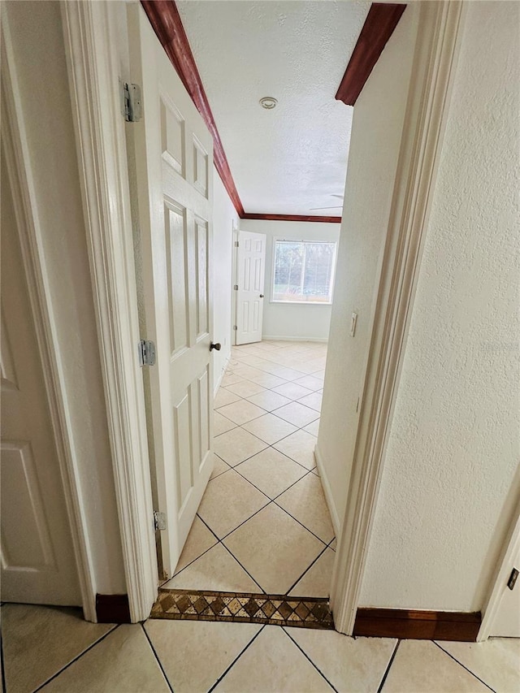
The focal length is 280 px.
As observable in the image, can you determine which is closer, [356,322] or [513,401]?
[513,401]

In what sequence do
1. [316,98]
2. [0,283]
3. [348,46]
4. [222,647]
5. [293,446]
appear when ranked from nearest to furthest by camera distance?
1. [0,283]
2. [222,647]
3. [348,46]
4. [316,98]
5. [293,446]

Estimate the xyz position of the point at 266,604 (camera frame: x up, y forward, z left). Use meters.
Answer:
(-1.08, 1.16, -0.03)

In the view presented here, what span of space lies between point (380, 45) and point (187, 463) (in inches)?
78.9

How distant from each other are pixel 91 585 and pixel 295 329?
5.05 meters

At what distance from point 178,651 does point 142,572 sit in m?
0.30

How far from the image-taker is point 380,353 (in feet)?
2.74

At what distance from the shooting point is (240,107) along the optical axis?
173 centimetres

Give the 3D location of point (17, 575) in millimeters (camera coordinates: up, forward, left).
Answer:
(-890, 1080, 942)

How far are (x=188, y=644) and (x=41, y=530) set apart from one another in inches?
27.1

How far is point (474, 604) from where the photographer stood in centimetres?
107

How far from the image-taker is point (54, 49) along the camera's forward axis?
0.68 metres

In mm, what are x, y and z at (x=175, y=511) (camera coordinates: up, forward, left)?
(-721, 1216, 371)

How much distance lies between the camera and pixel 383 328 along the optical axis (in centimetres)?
82

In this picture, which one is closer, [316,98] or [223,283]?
[316,98]

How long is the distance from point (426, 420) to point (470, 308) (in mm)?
361

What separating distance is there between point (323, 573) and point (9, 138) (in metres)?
1.93

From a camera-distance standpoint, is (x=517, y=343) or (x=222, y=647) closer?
(x=517, y=343)

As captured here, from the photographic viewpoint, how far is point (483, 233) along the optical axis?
2.44ft

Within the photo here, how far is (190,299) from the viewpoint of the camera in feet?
4.18

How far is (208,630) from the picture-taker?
1.08 meters

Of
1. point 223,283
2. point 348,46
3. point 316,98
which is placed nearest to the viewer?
point 348,46

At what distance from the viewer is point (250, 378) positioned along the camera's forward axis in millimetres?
3615
